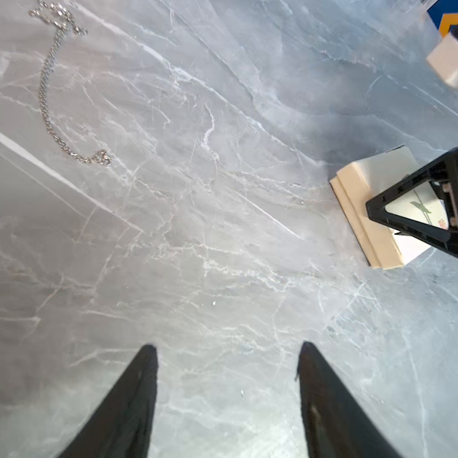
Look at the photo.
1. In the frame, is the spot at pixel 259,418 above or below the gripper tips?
In the frame, the spot at pixel 259,418 is below the gripper tips.
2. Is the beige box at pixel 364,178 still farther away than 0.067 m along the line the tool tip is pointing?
yes
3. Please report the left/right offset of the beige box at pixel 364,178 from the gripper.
Approximately 4.5 in to the right.
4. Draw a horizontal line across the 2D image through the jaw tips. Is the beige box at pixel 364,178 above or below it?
In the 2D image, the beige box at pixel 364,178 is above the jaw tips.
